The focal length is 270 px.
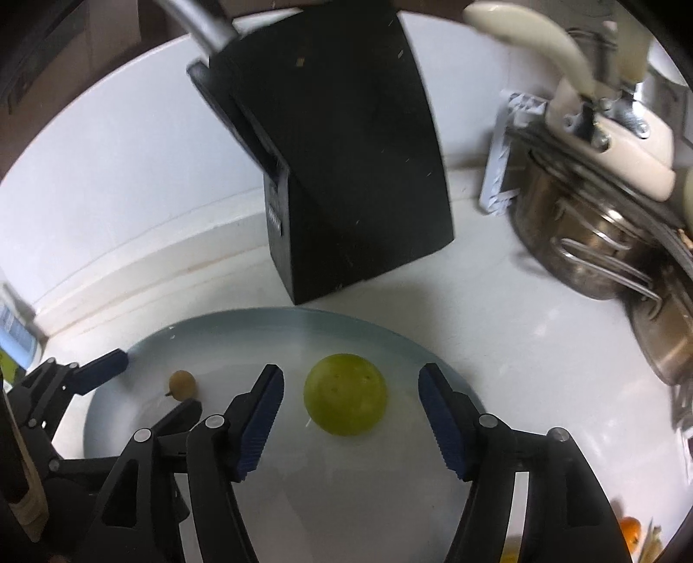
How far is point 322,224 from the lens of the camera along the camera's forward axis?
17.6 centimetres

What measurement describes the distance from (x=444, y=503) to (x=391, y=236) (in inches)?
7.77

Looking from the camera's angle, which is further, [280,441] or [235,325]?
[235,325]

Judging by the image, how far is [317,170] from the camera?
0.145 metres

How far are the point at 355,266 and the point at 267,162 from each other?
0.110m

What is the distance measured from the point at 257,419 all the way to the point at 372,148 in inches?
6.20

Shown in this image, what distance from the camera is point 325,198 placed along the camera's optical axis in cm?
16.1

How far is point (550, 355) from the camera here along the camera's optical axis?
17.6cm

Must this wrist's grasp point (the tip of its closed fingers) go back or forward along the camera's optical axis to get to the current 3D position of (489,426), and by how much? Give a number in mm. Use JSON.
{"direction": "back", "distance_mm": 59}

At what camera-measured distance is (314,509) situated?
120 mm

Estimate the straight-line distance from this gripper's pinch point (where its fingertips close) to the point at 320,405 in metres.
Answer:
0.026

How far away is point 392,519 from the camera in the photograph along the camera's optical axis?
4.43 inches

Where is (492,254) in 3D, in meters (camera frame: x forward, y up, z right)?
(0.259, 0.047, 0.154)

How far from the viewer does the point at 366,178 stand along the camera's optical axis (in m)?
0.163

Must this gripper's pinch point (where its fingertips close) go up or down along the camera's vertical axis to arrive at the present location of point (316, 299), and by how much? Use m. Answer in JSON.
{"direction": "up", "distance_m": 0.035}

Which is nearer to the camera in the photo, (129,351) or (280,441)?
(280,441)

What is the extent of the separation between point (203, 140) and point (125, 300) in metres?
0.218

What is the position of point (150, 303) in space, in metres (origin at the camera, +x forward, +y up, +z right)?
(0.243, -0.007, -0.229)

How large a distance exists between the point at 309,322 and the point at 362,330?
3.8 cm

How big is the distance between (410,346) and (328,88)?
16.2 cm

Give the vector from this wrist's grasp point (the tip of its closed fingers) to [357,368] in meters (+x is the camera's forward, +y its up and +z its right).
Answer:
(0.007, 0.000, 0.003)

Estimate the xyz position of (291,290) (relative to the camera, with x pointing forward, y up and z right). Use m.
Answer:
(0.214, 0.006, -0.048)

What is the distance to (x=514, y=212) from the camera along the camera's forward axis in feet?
0.958

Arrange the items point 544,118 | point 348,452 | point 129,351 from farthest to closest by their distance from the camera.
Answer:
point 544,118 > point 129,351 > point 348,452

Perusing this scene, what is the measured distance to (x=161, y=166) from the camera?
0.188 metres

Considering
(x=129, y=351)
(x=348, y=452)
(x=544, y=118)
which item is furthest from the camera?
(x=544, y=118)

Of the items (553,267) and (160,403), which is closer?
(160,403)
